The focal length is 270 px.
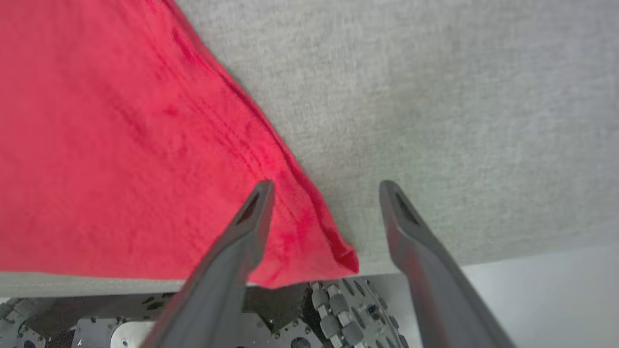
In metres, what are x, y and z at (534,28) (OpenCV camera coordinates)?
(0.090, -0.059, 0.101)

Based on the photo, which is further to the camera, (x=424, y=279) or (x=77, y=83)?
(x=77, y=83)

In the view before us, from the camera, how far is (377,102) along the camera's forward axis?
116 millimetres

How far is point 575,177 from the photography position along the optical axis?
0.367 ft

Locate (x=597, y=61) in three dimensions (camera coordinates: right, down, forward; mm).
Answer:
(119, -47, 101)

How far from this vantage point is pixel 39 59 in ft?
0.408

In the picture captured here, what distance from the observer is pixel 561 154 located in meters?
0.111

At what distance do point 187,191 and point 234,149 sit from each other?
0.033 m

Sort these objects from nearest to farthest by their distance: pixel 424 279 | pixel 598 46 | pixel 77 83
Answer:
pixel 424 279 < pixel 598 46 < pixel 77 83

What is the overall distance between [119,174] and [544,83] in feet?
0.644

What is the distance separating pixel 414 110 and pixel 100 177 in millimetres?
152

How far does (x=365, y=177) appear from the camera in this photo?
12.5cm

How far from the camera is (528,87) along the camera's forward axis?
4.20 inches

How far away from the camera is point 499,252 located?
0.125m

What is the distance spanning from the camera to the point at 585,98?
105mm

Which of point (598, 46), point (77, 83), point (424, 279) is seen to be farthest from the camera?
point (77, 83)

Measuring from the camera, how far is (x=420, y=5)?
0.104m

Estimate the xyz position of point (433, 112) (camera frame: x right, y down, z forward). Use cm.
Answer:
(5.4, -2.7, 11.5)

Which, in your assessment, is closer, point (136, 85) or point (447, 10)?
point (447, 10)

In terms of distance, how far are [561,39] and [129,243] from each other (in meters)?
0.218

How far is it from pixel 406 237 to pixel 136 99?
131 millimetres
